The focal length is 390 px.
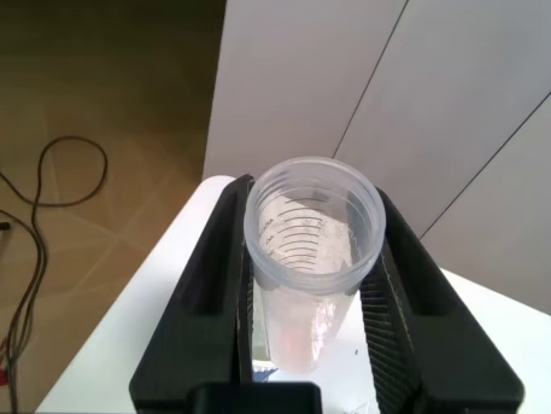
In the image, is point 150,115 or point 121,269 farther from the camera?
point 150,115

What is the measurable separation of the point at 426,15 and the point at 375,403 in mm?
840

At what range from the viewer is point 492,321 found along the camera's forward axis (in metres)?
0.37

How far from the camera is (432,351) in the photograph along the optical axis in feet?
0.23

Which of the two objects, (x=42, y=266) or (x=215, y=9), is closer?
(x=42, y=266)

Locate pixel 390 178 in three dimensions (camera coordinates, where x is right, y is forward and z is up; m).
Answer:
(0.356, 1.226, 0.090)

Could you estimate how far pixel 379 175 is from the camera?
122.7 cm

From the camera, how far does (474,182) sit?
3.776 feet

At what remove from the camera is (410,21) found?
874 mm

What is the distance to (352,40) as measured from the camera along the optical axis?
3.045 ft

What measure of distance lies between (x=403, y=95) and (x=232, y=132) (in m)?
0.48

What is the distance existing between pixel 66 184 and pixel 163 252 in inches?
43.11

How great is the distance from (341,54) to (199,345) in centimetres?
98.7

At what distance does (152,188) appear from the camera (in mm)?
1321

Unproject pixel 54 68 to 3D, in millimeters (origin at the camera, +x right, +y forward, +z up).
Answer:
(-929, 1601, 584)

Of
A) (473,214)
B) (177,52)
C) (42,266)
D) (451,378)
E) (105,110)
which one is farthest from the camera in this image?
(177,52)

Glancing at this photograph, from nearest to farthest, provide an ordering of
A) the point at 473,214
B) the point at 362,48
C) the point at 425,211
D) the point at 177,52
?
1. the point at 362,48
2. the point at 473,214
3. the point at 425,211
4. the point at 177,52

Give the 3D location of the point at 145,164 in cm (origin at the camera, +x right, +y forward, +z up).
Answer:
(-46.8, 138.3, 15.1)

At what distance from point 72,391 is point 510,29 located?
101.9 cm

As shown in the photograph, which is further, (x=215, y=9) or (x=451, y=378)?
(x=215, y=9)

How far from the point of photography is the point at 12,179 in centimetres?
122.2

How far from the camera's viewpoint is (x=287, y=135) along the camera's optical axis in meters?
1.15

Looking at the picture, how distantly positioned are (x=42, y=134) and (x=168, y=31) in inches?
35.60
